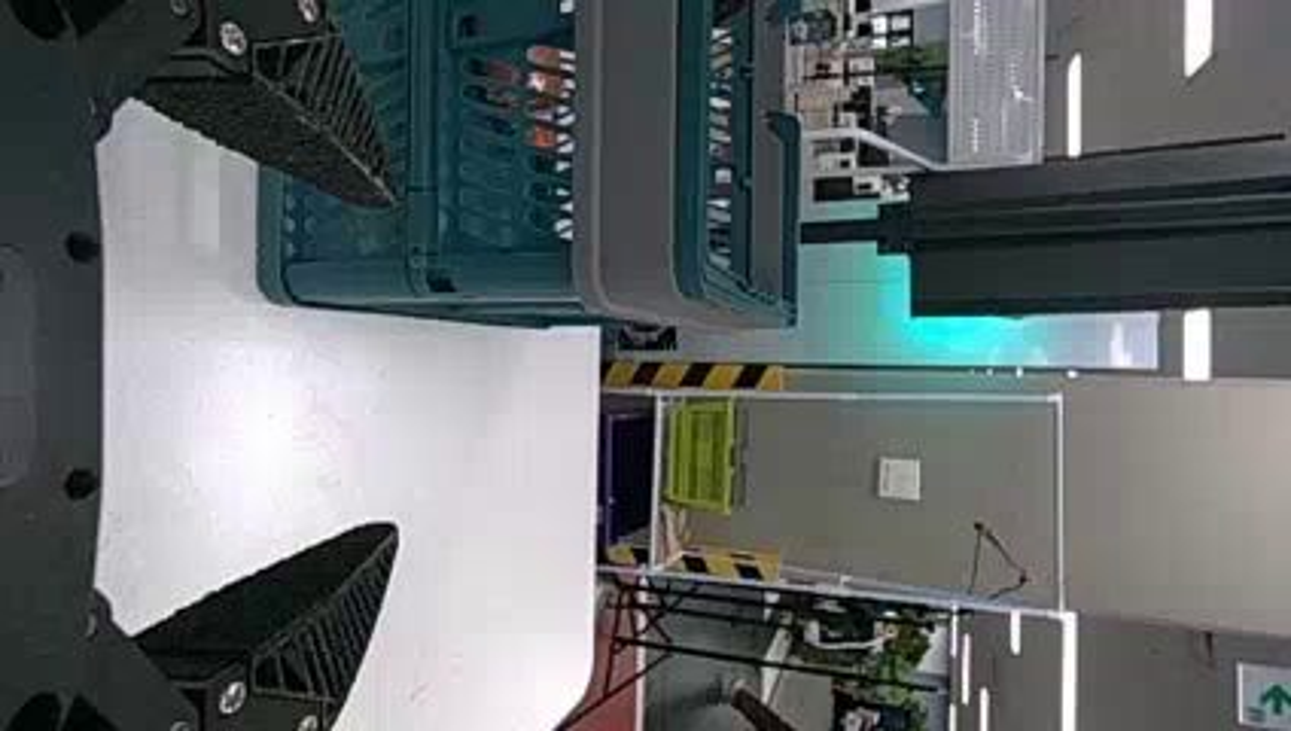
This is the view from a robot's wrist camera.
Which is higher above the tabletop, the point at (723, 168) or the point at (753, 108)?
the point at (753, 108)

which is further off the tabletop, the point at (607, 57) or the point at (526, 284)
the point at (607, 57)

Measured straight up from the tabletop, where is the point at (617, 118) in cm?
roughly 20.4 cm

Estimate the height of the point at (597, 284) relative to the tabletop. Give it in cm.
roughly 19.6 cm

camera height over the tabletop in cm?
roughly 31.2 cm

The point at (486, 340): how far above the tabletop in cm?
roughly 0.0 cm

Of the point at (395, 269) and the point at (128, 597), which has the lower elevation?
the point at (128, 597)

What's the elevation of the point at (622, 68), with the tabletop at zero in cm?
roughly 20.6 cm

